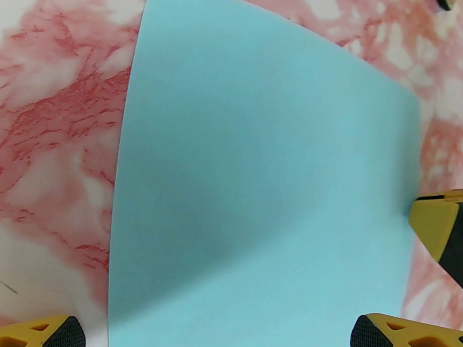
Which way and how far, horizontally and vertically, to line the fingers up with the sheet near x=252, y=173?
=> Right by 2.2 centimetres; up by 2.8 centimetres
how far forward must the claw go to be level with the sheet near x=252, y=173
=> Approx. 5.1 centimetres
